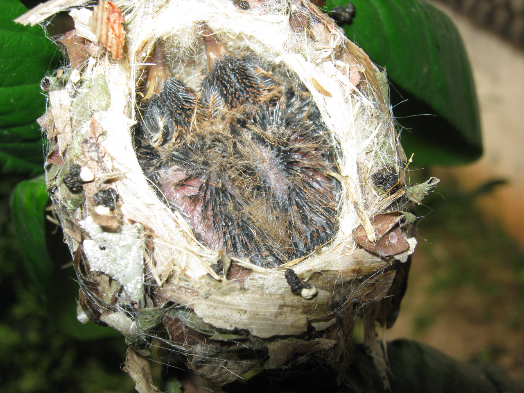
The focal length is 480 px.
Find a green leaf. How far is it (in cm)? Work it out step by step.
Position in the image: (33, 230)
Edge pixels: (26, 180), (42, 297)
Apparent span = √((42 − 26)² + (297 − 180)²) = 118 px
True span ≈ 2.2 cm
Depth = focal length × true span / apparent span = 480 × 2.2 / 118 = 8.9 cm
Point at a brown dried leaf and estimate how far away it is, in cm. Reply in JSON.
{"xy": [60, 118], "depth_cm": 6.6}
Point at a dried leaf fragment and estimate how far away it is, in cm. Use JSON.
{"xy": [383, 235], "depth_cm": 6.7}
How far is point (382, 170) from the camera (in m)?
0.071
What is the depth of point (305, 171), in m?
0.076
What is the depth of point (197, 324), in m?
0.063
